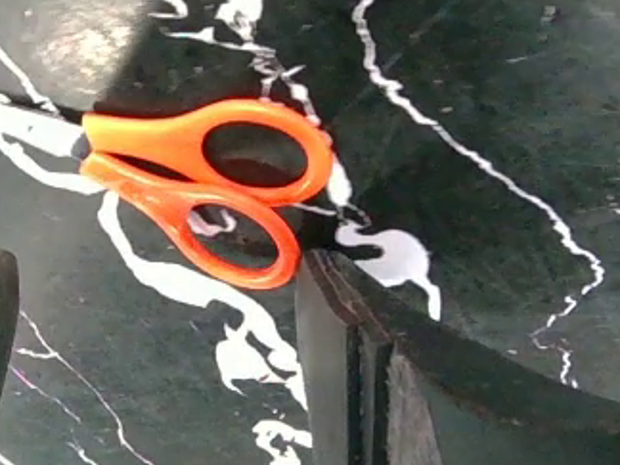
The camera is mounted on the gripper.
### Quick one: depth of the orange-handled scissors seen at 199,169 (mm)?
roughly 139 mm

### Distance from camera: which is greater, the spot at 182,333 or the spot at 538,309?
the spot at 182,333

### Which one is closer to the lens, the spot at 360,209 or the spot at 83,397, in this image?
the spot at 360,209

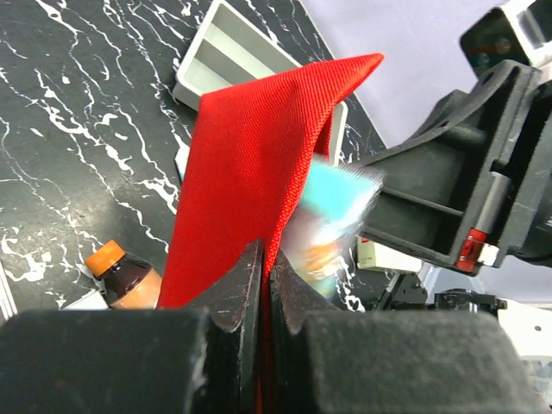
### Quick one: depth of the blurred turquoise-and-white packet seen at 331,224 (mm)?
roughly 138 mm

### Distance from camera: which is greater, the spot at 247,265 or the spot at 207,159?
the spot at 207,159

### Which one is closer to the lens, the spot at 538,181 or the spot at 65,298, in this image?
the spot at 538,181

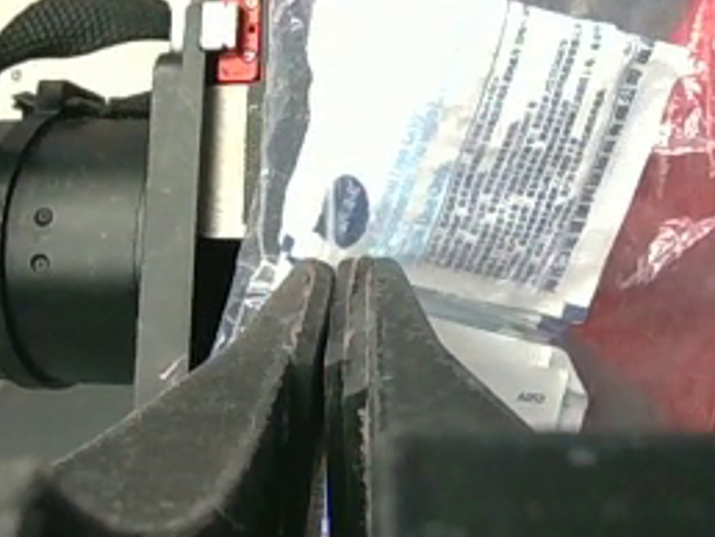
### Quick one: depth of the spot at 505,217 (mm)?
roughly 154 mm

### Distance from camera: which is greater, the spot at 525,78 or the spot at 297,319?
the spot at 525,78

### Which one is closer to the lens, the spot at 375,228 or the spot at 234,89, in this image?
the spot at 375,228

